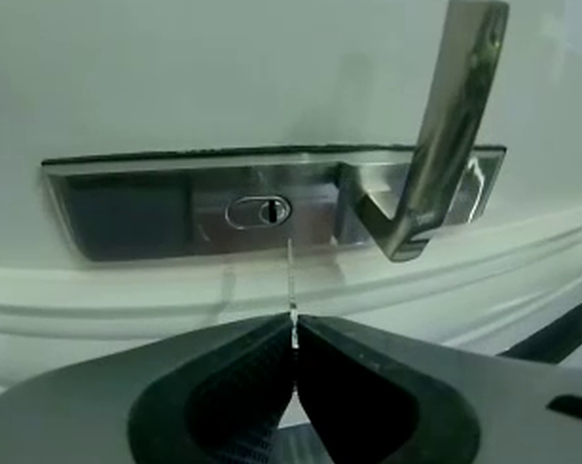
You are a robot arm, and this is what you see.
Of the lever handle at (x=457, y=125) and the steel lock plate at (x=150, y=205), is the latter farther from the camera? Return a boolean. True
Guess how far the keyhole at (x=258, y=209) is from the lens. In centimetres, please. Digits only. 17.1
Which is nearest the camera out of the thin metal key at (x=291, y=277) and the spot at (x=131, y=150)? spot at (x=131, y=150)
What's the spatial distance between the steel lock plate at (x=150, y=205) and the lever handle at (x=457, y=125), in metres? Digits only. 0.161
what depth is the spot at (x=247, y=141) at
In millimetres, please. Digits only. 154
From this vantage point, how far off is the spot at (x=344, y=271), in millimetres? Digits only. 208
